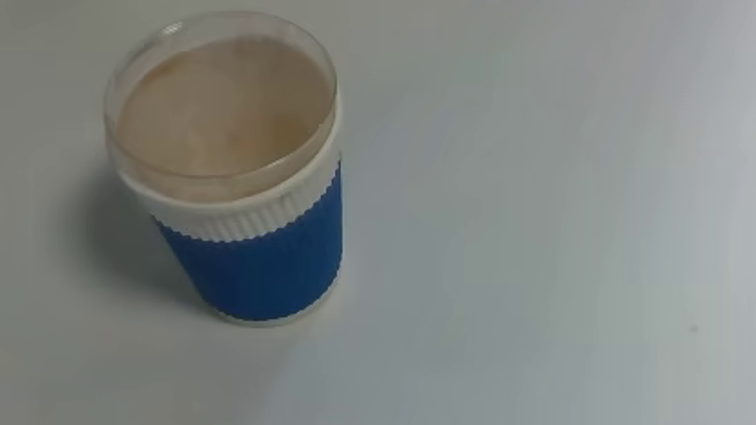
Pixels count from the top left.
Side to side, the width of the cup near (255,236) is about 68 mm.
The depth of the cup near (255,236) is 344 mm.
Lengthwise, the cup near (255,236) comes in at around 106 mm.
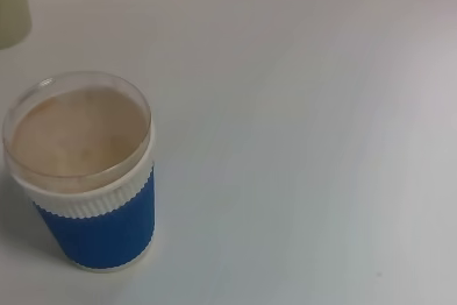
The depth of the cup near (99,214) is 344 mm.
